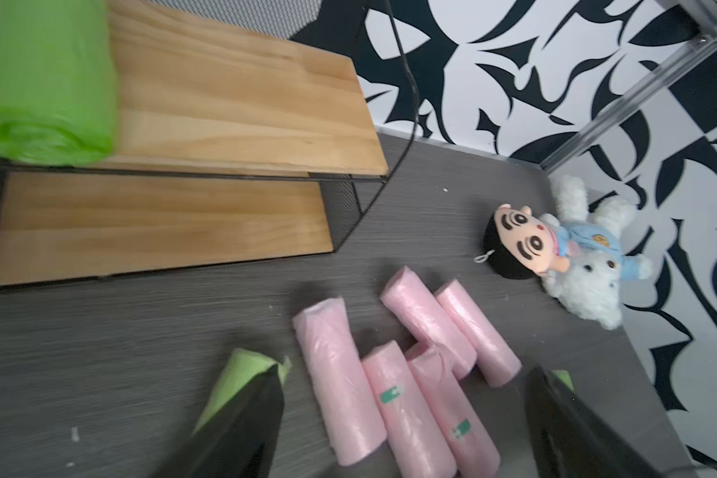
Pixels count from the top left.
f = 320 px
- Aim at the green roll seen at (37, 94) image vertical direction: Up.
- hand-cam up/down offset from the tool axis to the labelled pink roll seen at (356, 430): 22 centimeters down.
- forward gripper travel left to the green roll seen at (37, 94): 9 centimeters.
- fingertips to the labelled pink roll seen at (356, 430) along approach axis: 12 centimeters.
